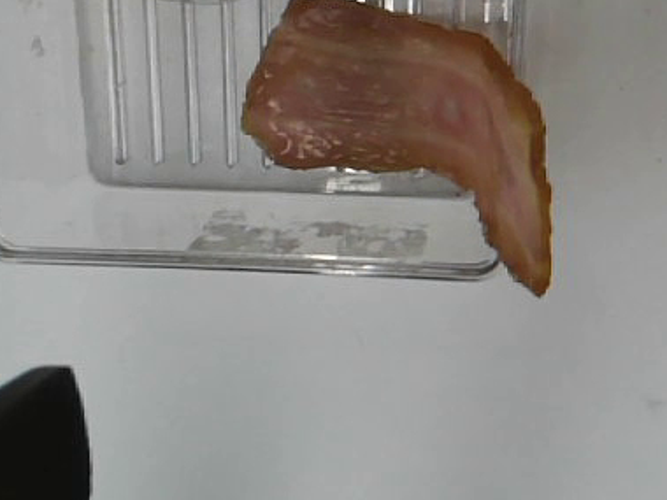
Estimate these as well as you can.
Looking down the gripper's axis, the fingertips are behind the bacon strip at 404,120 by 13.5 centimetres.
